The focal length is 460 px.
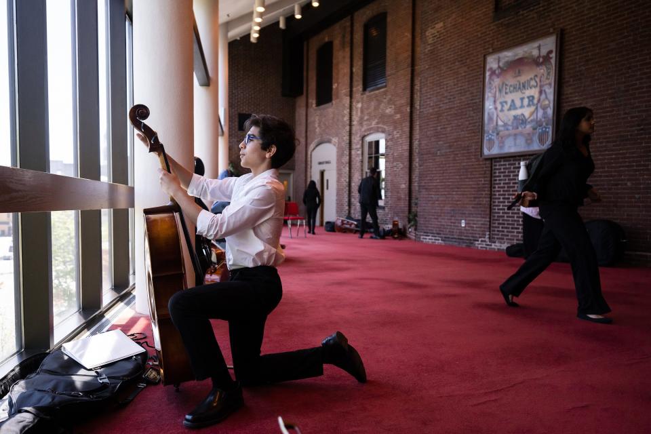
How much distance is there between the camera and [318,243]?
9227 mm

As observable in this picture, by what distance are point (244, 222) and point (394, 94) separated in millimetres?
10270

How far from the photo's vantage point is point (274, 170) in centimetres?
201

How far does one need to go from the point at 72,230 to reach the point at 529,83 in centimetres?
717

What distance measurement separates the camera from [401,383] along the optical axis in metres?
2.17

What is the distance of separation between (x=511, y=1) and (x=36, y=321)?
8.52 meters

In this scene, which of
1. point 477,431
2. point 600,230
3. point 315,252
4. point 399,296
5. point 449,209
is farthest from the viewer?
point 449,209

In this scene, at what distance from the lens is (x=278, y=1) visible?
11.5m

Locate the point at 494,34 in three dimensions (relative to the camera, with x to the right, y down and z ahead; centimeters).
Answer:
(303, -327, 820)

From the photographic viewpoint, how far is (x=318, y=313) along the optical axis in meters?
3.46

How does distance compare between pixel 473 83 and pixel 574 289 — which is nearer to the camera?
pixel 574 289

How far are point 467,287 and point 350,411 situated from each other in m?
3.03

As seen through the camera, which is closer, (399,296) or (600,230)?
(399,296)

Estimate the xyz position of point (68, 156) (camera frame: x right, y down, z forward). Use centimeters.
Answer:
(-170, -40, 303)

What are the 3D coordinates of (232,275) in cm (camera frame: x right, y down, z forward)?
(-40, 25, 196)

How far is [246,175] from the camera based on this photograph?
2.11 m

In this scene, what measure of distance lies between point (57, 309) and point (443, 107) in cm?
806

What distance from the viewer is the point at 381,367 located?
238 centimetres

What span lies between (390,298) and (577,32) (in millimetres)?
5625

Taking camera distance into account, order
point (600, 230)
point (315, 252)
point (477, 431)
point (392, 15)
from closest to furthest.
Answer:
point (477, 431)
point (600, 230)
point (315, 252)
point (392, 15)

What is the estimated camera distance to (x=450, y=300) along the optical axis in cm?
398

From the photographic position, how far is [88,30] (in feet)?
10.2

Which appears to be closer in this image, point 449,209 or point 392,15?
point 449,209
